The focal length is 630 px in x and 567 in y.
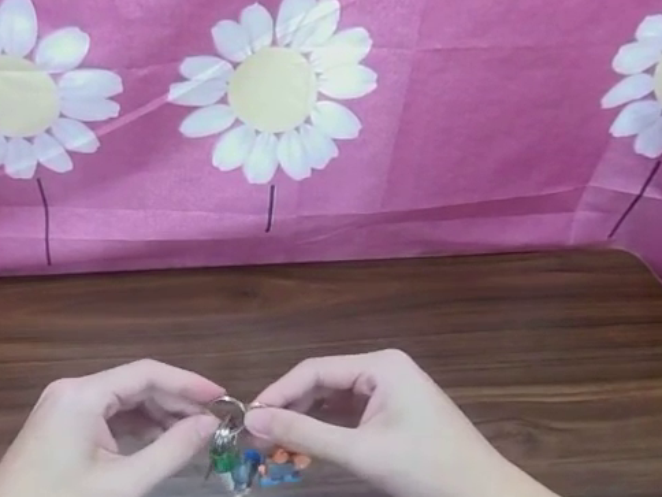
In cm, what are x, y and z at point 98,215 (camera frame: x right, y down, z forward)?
(-23.3, -3.8, 61.2)

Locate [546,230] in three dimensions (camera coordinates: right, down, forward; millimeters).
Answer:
(235, -20, 773)

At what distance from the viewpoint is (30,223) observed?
0.598m

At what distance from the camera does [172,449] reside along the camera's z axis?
0.982 feet

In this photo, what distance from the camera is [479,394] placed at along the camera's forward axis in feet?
2.016

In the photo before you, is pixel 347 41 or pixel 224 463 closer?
pixel 224 463

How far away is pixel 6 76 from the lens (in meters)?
0.483

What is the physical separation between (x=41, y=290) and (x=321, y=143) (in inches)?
13.43

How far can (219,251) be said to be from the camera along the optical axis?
0.667 metres

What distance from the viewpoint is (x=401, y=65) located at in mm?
581

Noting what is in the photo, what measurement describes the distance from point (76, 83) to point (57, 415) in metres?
0.341

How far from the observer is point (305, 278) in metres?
0.699

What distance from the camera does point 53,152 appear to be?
21.54 inches

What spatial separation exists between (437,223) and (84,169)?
38.0 centimetres

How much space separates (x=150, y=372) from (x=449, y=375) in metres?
0.378

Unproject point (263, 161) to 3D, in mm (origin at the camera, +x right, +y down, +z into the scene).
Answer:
(-65, -93, 613)

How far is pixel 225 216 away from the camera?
2.087ft

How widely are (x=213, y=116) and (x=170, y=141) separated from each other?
4.9cm

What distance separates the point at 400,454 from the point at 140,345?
1.166 feet
